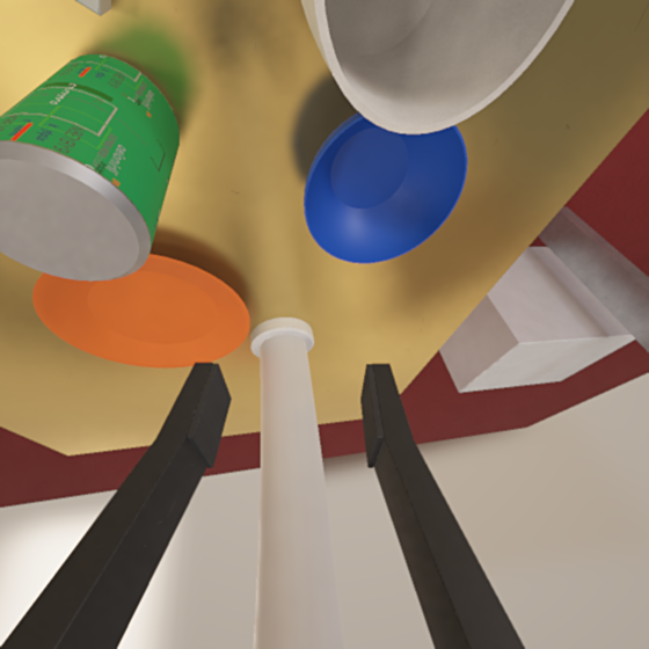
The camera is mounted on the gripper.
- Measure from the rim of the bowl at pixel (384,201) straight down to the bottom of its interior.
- 4.4cm
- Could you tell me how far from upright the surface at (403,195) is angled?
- 46°
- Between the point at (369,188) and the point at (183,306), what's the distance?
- 24.0cm
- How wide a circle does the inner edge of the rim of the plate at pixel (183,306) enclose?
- 20.0cm
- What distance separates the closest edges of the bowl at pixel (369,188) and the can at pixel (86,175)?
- 8.4cm
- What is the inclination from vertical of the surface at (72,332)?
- 65°
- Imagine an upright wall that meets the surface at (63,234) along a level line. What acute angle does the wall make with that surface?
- 90°
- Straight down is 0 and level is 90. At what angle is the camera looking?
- 55°
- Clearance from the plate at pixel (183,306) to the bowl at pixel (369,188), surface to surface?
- 11.3cm
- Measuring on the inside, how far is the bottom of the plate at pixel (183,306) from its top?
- 1.6cm
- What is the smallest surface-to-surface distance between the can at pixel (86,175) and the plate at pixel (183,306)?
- 6.3cm
